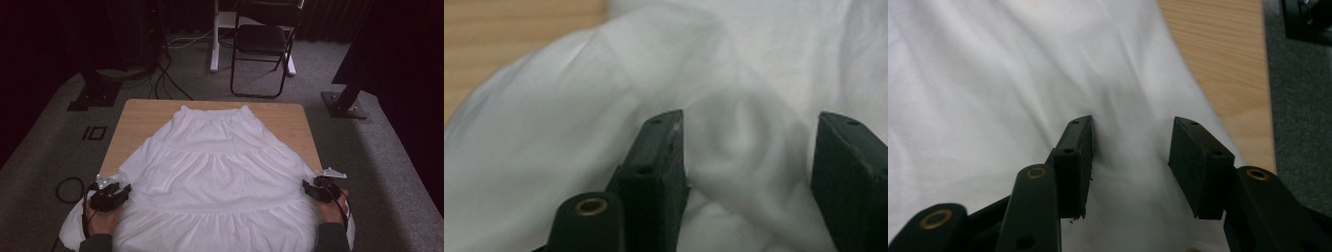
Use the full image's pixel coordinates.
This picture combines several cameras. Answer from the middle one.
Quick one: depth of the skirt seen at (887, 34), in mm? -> 136 millimeters
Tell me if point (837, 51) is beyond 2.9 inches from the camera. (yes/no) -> Yes
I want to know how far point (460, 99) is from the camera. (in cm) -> 13.9 centimeters
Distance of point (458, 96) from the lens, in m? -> 0.140 meters
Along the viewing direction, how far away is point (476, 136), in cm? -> 11.5 centimeters
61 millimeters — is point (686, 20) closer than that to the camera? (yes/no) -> No
